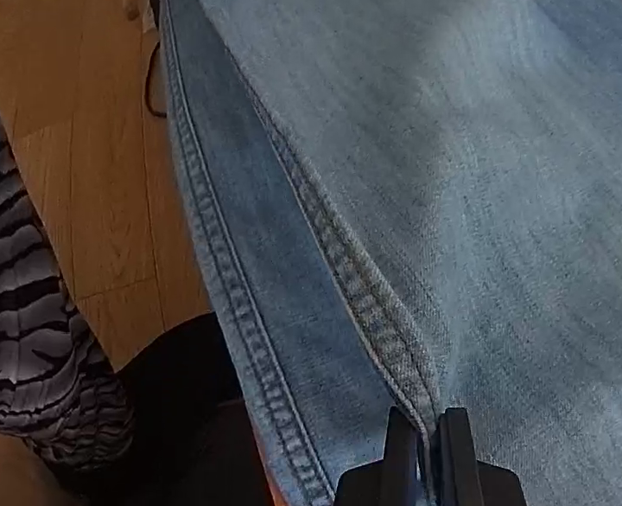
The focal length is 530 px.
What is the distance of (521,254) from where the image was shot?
0.548 ft

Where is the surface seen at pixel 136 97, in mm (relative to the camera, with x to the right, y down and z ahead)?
(-277, -237, 769)

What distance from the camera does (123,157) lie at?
72.8 centimetres

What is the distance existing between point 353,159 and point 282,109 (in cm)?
3.6

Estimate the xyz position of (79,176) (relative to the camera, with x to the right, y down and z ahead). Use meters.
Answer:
(-0.344, -0.111, 0.724)

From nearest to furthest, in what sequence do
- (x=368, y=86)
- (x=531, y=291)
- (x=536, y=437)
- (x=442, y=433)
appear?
1. (x=442, y=433)
2. (x=536, y=437)
3. (x=531, y=291)
4. (x=368, y=86)

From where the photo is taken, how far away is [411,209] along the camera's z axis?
164 millimetres

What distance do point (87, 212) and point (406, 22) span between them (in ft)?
1.99

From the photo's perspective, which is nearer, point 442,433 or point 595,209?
point 442,433

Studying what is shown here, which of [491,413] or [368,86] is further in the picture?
[368,86]

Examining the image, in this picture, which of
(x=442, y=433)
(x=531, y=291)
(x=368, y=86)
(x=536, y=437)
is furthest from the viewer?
(x=368, y=86)

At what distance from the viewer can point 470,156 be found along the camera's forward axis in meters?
0.18

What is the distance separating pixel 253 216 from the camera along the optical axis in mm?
194

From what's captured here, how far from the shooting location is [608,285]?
0.522 ft

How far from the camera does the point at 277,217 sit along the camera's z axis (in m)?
0.19

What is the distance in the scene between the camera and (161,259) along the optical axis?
659 mm

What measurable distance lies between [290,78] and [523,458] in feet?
0.52

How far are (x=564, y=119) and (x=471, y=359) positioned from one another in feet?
0.36

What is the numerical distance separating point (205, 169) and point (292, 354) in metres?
0.08

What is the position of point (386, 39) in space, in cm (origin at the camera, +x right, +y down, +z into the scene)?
(2.8, -8.8, 20.5)

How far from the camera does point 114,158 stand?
0.73 m

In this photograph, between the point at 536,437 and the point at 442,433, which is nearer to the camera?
the point at 442,433
